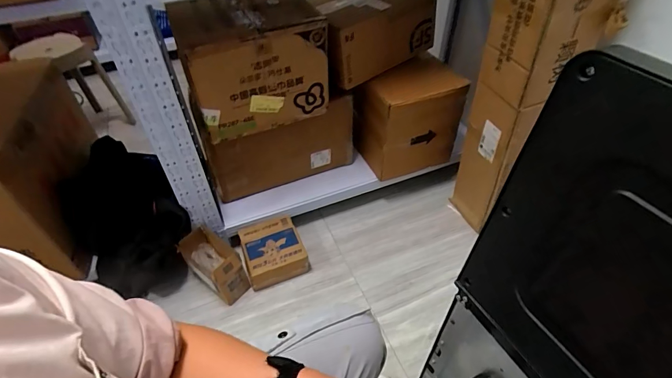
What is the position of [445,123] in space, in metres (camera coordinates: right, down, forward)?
(0.395, -0.238, 1.349)

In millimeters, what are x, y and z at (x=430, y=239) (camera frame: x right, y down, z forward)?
(365, 196, 1437)

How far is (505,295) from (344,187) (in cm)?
107.4

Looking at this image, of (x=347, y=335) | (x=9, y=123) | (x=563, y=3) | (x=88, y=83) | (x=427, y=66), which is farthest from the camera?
(x=88, y=83)

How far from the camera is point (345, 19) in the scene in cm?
115.2

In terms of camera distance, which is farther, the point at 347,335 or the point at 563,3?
the point at 563,3

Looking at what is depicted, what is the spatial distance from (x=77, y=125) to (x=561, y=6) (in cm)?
154.1

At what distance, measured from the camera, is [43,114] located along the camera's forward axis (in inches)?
49.01

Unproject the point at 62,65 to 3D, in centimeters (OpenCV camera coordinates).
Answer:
(-144.4, -65.3, 195.1)

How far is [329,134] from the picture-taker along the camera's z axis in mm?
1377

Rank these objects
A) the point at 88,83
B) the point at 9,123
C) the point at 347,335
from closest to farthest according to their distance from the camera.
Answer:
the point at 347,335, the point at 9,123, the point at 88,83

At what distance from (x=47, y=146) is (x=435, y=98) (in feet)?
4.238

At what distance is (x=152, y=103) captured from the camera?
0.949m

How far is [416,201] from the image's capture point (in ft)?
5.217

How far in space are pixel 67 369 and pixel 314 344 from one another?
39.6 cm

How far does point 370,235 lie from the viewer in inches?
56.77

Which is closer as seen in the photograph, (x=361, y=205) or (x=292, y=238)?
(x=292, y=238)

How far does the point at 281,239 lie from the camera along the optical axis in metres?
1.330

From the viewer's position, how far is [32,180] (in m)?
1.078

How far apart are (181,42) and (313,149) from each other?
583 mm

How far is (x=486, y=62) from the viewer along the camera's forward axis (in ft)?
3.651

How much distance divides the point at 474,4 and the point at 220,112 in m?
1.150

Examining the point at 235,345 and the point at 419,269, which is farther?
the point at 419,269
